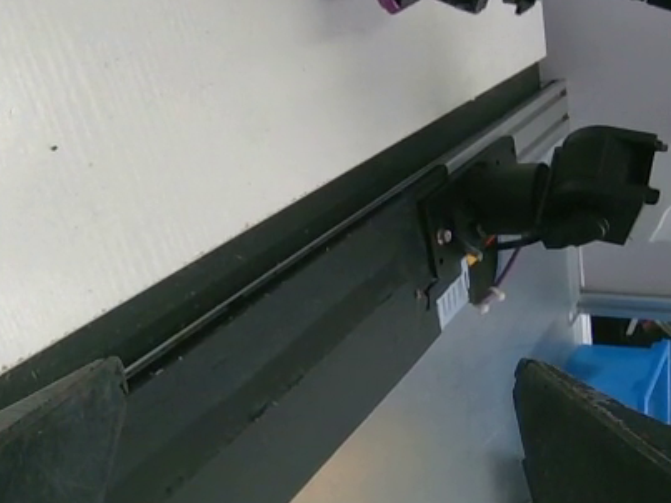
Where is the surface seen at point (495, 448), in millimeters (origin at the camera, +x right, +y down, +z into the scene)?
(168, 207, 675)

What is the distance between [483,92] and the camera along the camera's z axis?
0.630m

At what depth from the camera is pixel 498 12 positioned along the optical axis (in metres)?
0.640

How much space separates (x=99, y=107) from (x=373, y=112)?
0.225 m

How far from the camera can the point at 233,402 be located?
1.161ft

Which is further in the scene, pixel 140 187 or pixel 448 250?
pixel 448 250

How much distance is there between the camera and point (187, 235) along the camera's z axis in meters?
0.329

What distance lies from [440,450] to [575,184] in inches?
9.92

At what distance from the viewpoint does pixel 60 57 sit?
270 millimetres

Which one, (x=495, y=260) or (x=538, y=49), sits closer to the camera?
(x=495, y=260)

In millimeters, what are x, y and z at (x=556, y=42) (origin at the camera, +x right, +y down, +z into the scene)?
(263, -247, 796)

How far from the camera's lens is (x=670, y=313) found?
2.745ft

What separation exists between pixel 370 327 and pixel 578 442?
0.355m

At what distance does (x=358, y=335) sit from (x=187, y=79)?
0.210 meters

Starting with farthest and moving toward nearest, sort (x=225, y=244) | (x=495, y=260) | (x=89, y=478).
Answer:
1. (x=495, y=260)
2. (x=225, y=244)
3. (x=89, y=478)

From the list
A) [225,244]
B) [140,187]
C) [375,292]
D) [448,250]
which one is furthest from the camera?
[448,250]

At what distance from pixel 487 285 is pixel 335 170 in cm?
26.3

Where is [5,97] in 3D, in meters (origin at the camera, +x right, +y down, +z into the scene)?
(-0.127, -0.059, 0.252)

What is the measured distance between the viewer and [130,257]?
301 millimetres

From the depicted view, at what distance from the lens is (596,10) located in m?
0.763

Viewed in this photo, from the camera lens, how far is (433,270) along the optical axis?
0.536m

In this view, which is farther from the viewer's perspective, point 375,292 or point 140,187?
point 375,292

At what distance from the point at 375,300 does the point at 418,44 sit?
0.666 feet
